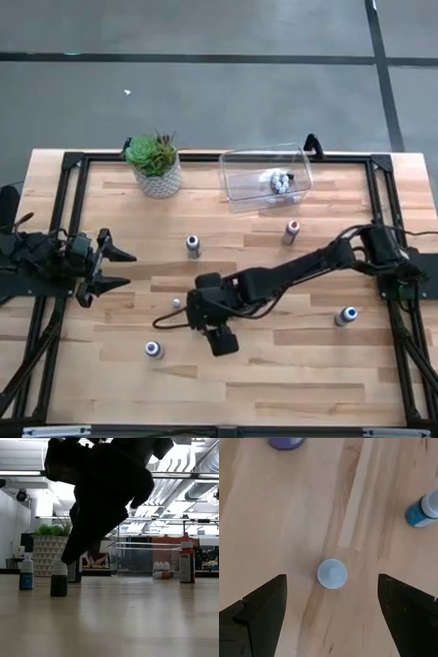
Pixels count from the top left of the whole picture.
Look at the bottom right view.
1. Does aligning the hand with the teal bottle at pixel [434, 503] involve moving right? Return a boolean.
True
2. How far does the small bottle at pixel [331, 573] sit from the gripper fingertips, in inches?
Roughly 0.2 inches.
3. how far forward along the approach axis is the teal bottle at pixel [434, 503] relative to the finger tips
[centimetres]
Roughly 2.7 centimetres.
